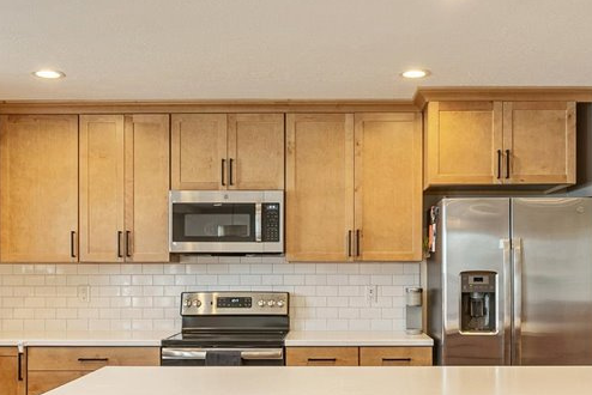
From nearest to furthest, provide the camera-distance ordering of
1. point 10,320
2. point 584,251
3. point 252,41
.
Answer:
point 252,41 < point 584,251 < point 10,320

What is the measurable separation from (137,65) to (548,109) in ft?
7.98

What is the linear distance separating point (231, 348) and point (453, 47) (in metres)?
2.10

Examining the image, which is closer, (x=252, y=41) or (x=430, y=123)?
(x=252, y=41)

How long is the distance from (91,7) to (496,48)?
1.90 metres

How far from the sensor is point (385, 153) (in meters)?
4.69

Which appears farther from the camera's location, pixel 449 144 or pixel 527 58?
pixel 449 144

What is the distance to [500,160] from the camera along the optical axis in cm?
442

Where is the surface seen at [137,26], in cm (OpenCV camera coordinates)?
(-70, -74, 328)

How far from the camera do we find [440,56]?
3.74 metres

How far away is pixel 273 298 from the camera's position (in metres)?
4.84

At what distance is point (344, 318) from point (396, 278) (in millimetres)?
454

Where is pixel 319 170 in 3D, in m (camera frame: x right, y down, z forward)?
(0.15, -0.16, 4.69)

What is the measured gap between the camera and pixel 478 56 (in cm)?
375

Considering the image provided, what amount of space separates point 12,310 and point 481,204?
3231mm

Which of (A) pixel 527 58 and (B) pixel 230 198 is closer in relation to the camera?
(A) pixel 527 58

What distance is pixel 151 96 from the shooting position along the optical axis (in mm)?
4572

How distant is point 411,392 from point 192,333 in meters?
2.42

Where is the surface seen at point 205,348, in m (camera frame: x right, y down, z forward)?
(-0.55, 0.93, 4.26)

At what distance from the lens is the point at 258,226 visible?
15.1 feet

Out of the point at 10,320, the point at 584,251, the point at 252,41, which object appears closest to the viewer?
the point at 252,41

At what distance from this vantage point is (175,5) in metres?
3.02

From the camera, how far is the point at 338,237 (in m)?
4.65
